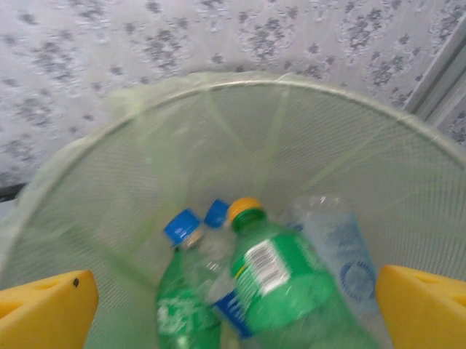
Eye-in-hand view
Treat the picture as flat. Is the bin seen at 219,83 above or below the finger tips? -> Above.
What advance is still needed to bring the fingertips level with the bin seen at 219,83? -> 5.3 inches.
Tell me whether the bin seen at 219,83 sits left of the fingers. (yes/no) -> Yes.
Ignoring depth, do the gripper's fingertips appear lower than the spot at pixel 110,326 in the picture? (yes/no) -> No.
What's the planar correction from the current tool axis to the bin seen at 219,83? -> 0.4 inches left, 1.8 inches up.
